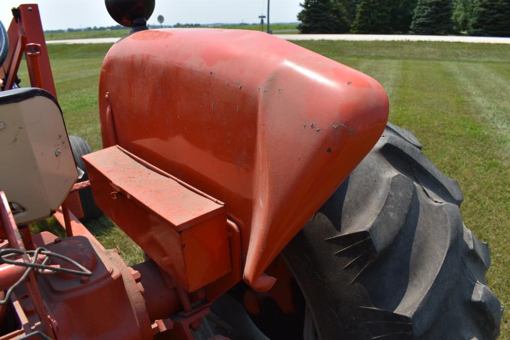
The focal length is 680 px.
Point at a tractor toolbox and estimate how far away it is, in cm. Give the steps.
Position in the image: (162, 217)
Edge pixels: (89, 154), (228, 272)
Size in the image = √((228 - 89)² + (272 - 154)²) = 182 px
Physical size ≈ 38.0 cm
Depth = focal length × physical size / size in the image = 680 × 38.0 / 182 = 142.0 cm
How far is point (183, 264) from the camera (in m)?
1.366
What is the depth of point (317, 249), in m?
1.329
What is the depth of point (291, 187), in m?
1.233
